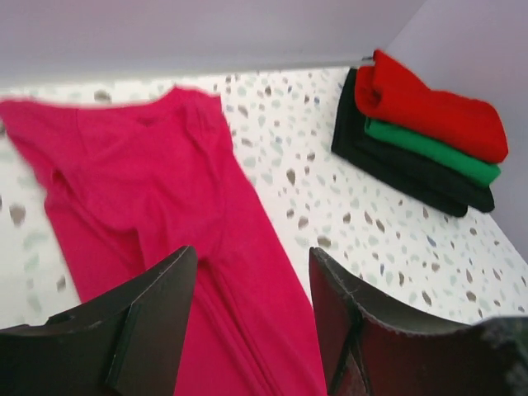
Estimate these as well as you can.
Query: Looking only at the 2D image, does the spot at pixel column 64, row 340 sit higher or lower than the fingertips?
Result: lower
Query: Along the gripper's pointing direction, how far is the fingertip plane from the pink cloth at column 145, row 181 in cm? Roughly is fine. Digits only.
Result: 17
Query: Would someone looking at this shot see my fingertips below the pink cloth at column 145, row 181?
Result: yes
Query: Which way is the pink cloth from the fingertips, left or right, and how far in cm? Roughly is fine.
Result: 13 left
